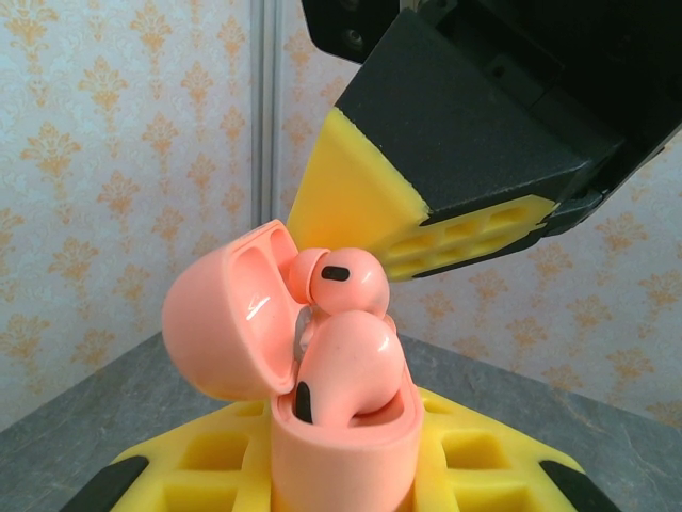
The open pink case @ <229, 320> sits 58 millimetres from the camera.
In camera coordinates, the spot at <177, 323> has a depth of 62 millimetres.
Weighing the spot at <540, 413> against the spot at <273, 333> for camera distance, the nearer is the spot at <273, 333>.
